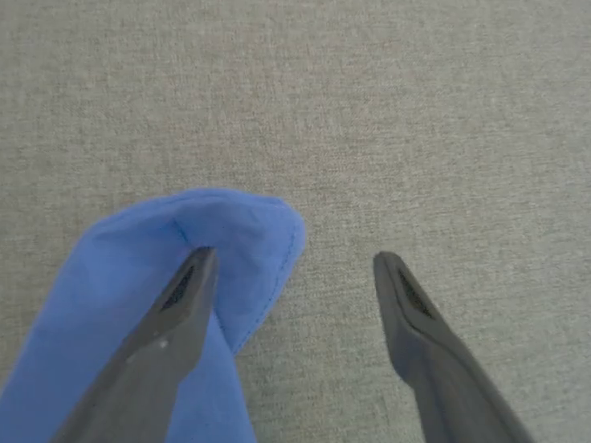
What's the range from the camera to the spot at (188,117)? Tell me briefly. That's 5.7 inches.
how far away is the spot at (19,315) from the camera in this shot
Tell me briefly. Close to 4.6 inches.
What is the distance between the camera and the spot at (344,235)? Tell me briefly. About 5.6 inches from the camera.
